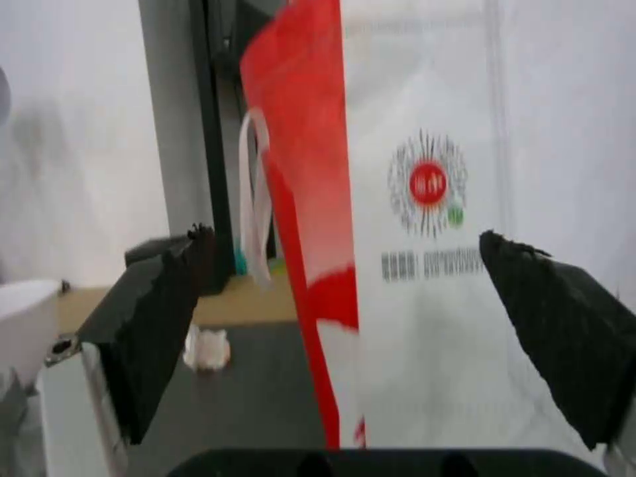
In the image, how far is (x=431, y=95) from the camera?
0.184 meters

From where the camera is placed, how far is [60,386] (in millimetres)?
64

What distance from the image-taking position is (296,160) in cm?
21.5

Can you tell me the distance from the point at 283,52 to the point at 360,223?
9.6 cm

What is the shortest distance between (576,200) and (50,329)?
0.658 meters

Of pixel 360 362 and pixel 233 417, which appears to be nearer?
pixel 360 362

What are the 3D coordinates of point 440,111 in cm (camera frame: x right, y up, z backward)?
(6.9, 5.5, -18.4)

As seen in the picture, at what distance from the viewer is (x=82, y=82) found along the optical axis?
815 millimetres

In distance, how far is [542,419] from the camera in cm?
19.0

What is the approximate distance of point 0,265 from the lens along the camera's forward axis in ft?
3.007

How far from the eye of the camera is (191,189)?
0.962 meters

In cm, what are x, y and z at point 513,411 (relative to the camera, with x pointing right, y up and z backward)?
(11.6, -7.8, -19.2)

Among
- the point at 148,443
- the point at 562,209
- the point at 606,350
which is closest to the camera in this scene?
the point at 606,350

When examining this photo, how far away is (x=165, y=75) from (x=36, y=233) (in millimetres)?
496

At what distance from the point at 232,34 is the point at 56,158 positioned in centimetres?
53.5

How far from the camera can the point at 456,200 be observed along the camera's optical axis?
0.188 meters

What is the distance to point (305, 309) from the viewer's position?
231 millimetres

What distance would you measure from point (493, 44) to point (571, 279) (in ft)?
0.420

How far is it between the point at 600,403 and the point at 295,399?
355mm

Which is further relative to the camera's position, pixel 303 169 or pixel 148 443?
pixel 148 443

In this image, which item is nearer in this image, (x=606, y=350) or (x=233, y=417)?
(x=606, y=350)

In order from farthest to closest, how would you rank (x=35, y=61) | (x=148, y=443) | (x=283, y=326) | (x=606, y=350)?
1. (x=35, y=61)
2. (x=283, y=326)
3. (x=148, y=443)
4. (x=606, y=350)

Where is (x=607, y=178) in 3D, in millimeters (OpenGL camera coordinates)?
(160, 25, -176)
